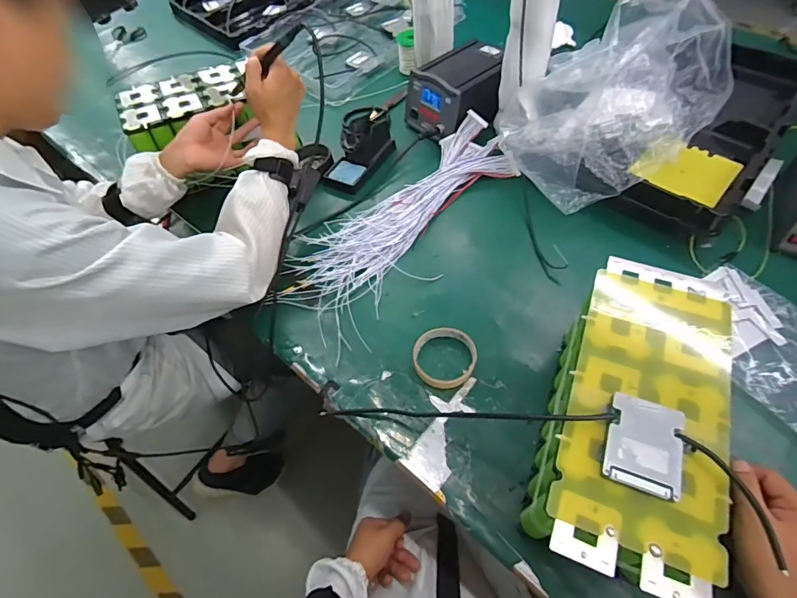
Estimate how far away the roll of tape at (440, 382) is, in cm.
60.0
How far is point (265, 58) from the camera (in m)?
0.641
